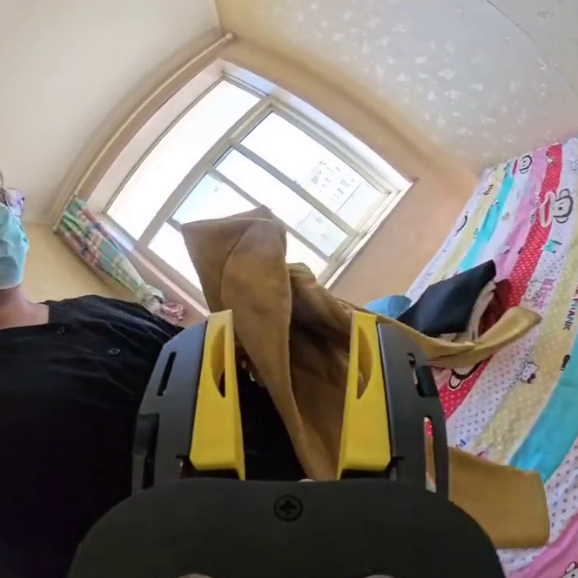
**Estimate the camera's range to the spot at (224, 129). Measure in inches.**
Approx. 91.4 inches.

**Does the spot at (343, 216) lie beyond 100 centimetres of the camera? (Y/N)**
Y.

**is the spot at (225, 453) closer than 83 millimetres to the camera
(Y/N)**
Y.

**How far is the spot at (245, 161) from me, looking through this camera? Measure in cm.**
Approx. 231.9 centimetres.

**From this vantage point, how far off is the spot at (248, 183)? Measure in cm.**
Approx. 231.7 centimetres.

